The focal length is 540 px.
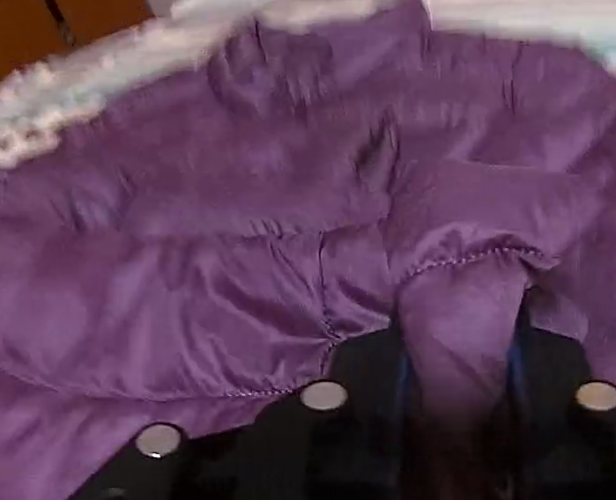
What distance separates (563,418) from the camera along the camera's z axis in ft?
0.243

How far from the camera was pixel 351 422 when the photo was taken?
0.081 metres

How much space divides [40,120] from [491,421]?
65.6cm

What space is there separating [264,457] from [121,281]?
14.5 cm

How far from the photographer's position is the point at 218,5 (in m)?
0.635

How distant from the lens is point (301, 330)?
172mm

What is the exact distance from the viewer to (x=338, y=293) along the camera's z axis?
17.0cm

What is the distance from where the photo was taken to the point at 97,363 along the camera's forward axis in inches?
7.36

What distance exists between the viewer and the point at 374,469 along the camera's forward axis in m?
0.073

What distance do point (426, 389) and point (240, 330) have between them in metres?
0.088

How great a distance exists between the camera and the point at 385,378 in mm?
89

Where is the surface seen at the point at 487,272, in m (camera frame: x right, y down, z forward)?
(0.037, 0.005, 0.108)

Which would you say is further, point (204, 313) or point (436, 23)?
point (436, 23)

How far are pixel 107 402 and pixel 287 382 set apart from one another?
70mm

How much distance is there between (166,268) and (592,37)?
0.283 meters

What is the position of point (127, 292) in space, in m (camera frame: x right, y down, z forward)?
(-0.069, 0.018, 0.197)

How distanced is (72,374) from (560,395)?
172 mm

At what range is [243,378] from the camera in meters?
0.172

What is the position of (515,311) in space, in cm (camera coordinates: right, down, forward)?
(4.0, 1.3, 10.1)
